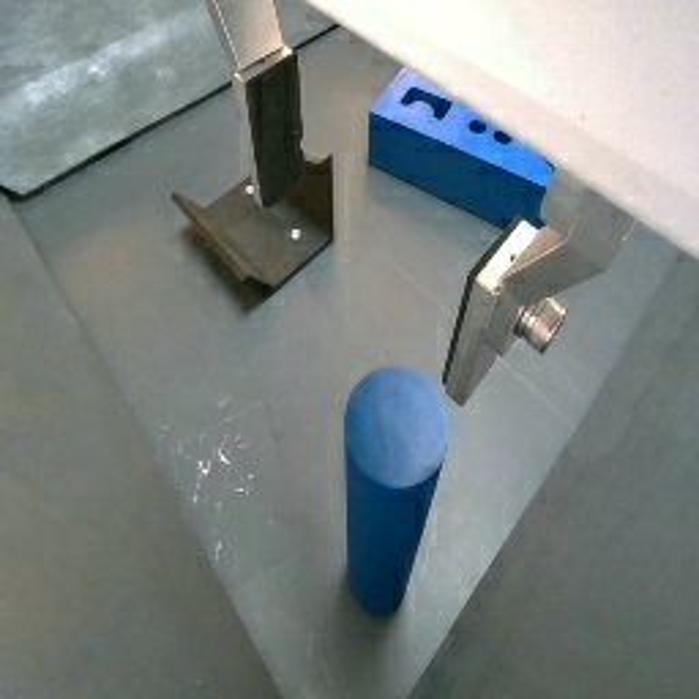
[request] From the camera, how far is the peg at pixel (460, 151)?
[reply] 41.5cm
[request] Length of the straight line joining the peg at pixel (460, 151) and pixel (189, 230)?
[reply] 27.9cm
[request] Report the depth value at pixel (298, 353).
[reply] 36.5cm
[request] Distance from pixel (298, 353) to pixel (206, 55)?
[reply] 37.6cm
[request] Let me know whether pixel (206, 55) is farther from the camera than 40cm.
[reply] Yes
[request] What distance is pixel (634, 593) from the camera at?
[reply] 20.5cm
